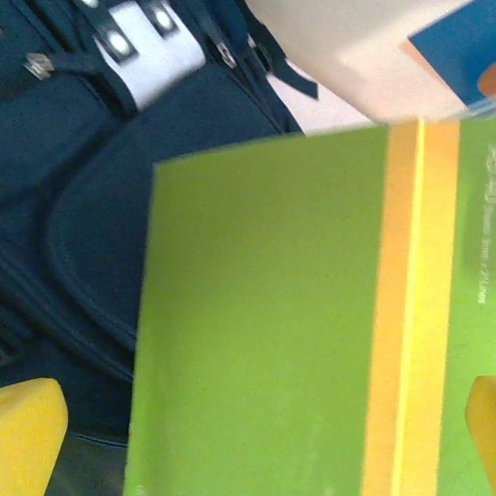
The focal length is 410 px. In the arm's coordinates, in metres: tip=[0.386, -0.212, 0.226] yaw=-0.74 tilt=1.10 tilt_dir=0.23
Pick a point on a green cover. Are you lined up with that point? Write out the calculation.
Green cover: pixel (269, 331)
Spot straight below the gripper: (38, 405)
Offset right in the picture ≈ 0.037 m
Offset up in the picture ≈ 0.024 m
Picture right, in the arm's axes = (cos(yaw), sin(yaw)) = (cos(-0.74), sin(-0.74)) = (0.738, -0.674)
Picture up, in the arm's axes = (-sin(yaw), cos(yaw)) = (0.674, 0.738)
Move = offset right × picture right + offset up × picture up = 0.037 × (0.738, -0.674) + 0.024 × (0.674, 0.738) = (0.043, -0.007) m
Goal = tip + move = (0.386, -0.212) + (0.043, -0.007) = (0.429, -0.219) m
Length of the move = √(0.043² + (-0.007)²) = 0.044 m
Lined up (within 0.02 m)? 0.044 ≥ 0.02, so no
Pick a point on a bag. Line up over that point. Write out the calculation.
Bag: pixel (31, 186)
Spot straight below the gripper: (38, 405)
Offset right in the picture ≈ -0.020 m
Offset up in the picture ≈ 0.106 m
Picture right, in the arm's axes = (cos(yaw), sin(yaw)) = (cos(-0.74), sin(-0.74)) = (0.738, -0.674)
Picture up, in the arm's axes = (-sin(yaw), cos(yaw)) = (0.674, 0.738)
Move = offset right × picture right + offset up × picture up = -0.020 × (0.738, -0.674) + 0.106 × (0.674, 0.738) = (0.057, 0.092) m
Goal = tip + move = (0.386, -0.212) + (0.057, 0.092) = (0.443, -0.120) m
Length of the move = √(0.057² + 0.092²) = 0.108 m
Already lined up (within 0.02 m)? 0.108 ≥ 0.02, so no
